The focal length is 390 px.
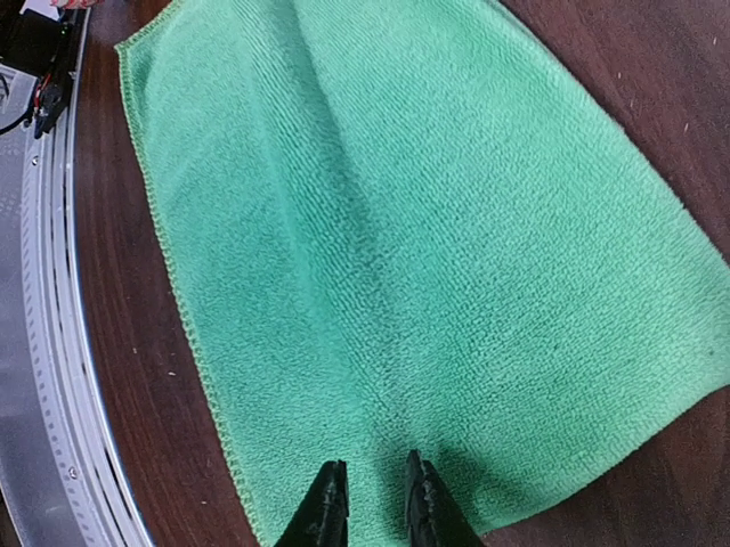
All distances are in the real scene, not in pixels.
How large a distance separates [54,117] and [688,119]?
43.2 centimetres

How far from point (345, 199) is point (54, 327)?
26.4 cm

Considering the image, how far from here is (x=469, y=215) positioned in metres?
0.097

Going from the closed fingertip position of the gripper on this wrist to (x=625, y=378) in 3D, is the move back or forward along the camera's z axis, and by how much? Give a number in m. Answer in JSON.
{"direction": "back", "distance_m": 0.020}

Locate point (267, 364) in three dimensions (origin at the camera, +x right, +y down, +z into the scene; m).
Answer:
(-0.033, 0.030, 0.120)

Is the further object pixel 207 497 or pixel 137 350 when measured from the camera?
pixel 137 350

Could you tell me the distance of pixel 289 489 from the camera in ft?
0.363

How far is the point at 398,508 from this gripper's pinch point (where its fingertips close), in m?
0.016

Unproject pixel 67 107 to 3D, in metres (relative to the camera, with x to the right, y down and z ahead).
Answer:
(-0.268, -0.145, 0.248)

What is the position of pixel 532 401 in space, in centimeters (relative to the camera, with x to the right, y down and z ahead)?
(3.9, 3.2, 8.4)

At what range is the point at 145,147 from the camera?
0.515 ft

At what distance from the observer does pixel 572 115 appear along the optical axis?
0.084m

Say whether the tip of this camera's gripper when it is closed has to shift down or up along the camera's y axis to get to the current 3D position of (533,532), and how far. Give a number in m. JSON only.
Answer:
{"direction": "down", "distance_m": 0.028}

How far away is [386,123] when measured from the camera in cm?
11.0

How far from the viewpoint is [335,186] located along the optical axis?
113 mm

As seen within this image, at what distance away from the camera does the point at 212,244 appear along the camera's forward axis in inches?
5.22

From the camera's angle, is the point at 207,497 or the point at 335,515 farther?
the point at 207,497

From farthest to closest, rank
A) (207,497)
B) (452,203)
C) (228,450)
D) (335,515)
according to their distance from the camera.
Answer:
(207,497)
(228,450)
(452,203)
(335,515)

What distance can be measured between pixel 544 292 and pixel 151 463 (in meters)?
0.204

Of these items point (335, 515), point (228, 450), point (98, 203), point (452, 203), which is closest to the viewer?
point (335, 515)

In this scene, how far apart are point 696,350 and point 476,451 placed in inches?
2.36

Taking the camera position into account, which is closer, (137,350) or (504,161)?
(504,161)

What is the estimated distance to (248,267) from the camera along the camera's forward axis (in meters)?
0.125

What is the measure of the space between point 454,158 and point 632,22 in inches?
3.33

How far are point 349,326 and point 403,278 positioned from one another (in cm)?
2.1

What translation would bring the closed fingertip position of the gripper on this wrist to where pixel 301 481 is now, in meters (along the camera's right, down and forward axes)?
(-0.024, 0.013, 0.018)

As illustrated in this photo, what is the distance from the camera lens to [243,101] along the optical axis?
0.130m
